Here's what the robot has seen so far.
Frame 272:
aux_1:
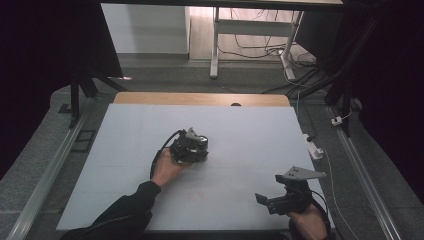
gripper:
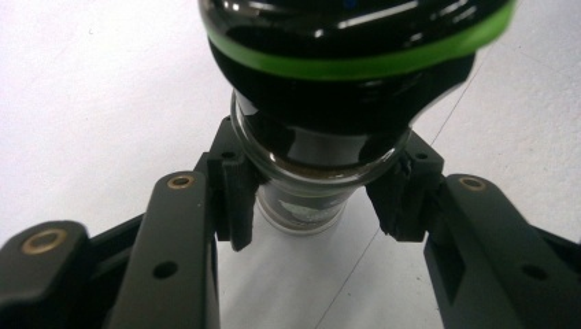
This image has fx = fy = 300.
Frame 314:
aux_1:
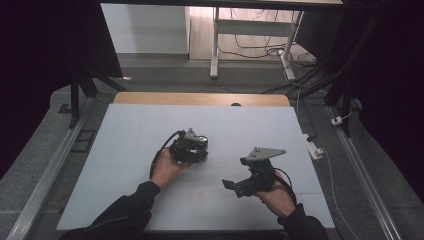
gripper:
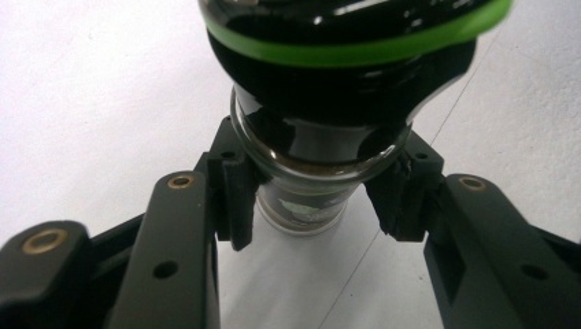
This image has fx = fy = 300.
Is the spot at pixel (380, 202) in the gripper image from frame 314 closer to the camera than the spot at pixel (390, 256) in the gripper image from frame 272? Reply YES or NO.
YES

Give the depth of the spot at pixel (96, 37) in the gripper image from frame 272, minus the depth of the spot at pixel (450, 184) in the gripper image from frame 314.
5 inches

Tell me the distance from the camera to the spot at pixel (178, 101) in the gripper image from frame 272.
6 inches

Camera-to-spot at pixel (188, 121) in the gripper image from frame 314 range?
6 inches

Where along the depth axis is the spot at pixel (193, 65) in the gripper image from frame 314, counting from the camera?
7 inches

